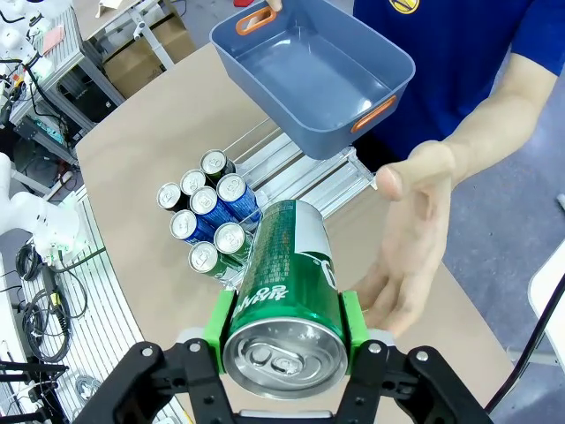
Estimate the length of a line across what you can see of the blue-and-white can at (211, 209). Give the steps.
Physical size ≈ 4.4 cm
Endpoints: (201, 217), (222, 202)
Apparent size = √((222 - 201)² + (217 - 202)²) = 26 px
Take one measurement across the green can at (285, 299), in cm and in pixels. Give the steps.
Physical size ≈ 4.4 cm
Endpoints: (237, 299), (338, 299)
Apparent size = 338 - 237 = 101 px
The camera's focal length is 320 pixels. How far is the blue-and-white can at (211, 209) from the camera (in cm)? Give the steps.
Distance from the camera = focal length × physical size / apparent size = 320 × 4.4 / 26 = 54.2 cm
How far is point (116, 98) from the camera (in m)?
1.699
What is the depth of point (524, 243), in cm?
134.2
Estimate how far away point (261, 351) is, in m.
0.116
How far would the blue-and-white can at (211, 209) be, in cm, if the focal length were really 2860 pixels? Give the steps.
Distance from the camera = focal length × physical size / apparent size = 2860 × 4.4 / 26 = 484.0 cm
